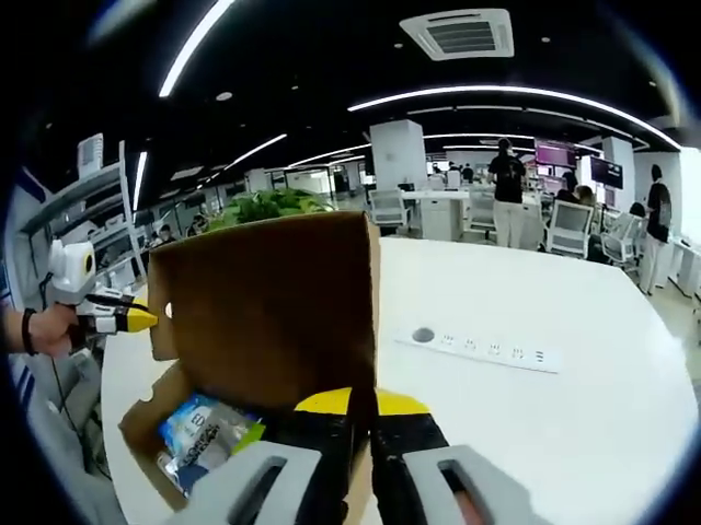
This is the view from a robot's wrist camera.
I need to know if the spot at 517,212 is closer than 1.3 m to the camera.
Answer:
nope
Between the socket strip at 482,350 and the spot at 504,243, what's closest to the camera?
Answer:
socket strip at 482,350
Hey, which is nearer the camera, the spot at 331,186 or the spot at 483,447?
Answer:
spot at 483,447
Is the spot at 443,219 set back farther from the camera than the spot at 484,140?
Answer:
nope
What is the distance between the socket strip at 482,350 and the spot at 517,212, measured point to point (m)? Digits only.
Answer:
2.50
